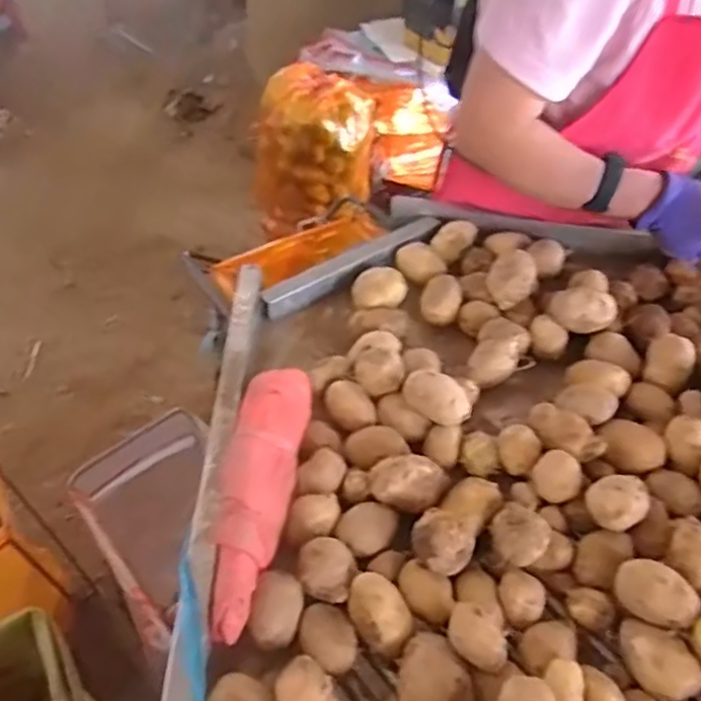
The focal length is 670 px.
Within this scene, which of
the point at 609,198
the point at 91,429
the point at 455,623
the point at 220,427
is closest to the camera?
the point at 455,623

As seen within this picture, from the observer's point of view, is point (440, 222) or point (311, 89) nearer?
point (440, 222)

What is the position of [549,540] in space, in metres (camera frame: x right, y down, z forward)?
(0.191, 0.182, 0.642)

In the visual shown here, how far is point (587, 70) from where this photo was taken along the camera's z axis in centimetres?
75.5

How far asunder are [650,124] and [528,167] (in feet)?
0.573

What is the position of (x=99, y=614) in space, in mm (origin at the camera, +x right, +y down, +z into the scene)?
(-510, 537, 1366)

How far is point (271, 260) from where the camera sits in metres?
1.185

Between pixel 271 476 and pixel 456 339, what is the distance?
0.374m

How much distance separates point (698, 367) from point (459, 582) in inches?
17.53

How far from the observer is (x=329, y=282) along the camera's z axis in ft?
3.063

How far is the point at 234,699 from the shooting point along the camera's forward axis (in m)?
0.534

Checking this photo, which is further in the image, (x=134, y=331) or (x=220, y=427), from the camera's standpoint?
(x=134, y=331)

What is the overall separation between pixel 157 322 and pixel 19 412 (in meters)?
0.463

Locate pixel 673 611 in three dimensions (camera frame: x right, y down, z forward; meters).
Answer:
(0.281, 0.227, 0.584)

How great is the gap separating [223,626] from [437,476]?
9.95 inches

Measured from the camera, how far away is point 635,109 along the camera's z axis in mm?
811

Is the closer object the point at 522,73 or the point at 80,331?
the point at 522,73

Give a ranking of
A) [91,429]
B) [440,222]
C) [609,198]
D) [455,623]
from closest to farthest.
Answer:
1. [455,623]
2. [609,198]
3. [440,222]
4. [91,429]

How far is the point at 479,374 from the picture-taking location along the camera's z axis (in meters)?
0.815

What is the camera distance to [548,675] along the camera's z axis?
1.846 feet

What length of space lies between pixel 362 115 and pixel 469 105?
90.0cm

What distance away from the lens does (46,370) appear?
5.845 feet

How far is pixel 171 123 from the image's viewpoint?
106.81 inches
